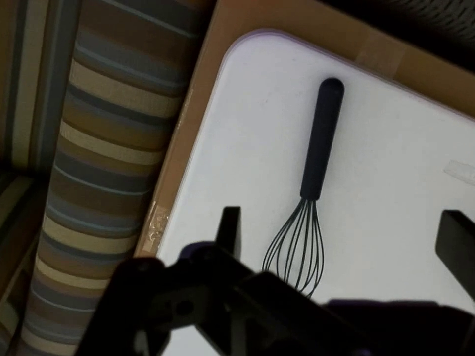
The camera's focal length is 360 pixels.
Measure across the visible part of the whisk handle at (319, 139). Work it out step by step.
Physical span: about 13.0 cm
Endpoints: (307, 198), (334, 77)
Span in the image = sqrt((334 - 307)^2 + (198 - 77)^2) = 124 px
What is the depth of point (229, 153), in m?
0.39
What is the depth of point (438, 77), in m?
0.37
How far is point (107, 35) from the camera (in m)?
0.39
